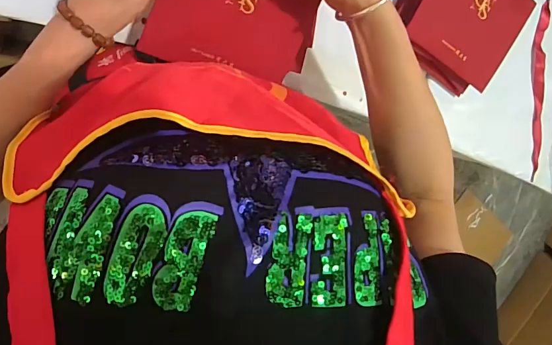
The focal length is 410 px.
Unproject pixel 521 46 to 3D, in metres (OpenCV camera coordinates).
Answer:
(0.380, -0.172, 0.507)

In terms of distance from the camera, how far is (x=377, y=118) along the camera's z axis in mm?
339

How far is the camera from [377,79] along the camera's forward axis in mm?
324

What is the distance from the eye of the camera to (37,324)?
0.434 ft

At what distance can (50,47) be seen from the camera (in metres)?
0.25

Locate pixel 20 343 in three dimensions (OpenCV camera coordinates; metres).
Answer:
(-0.097, 0.072, 0.129)

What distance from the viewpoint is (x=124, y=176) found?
0.546 ft

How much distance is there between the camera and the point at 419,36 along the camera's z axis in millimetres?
416

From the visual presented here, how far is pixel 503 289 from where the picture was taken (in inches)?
89.68

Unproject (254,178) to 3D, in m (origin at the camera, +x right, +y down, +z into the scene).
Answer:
(-0.010, 0.003, 0.189)

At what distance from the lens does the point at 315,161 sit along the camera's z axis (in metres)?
0.21

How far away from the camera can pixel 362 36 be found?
0.31 meters
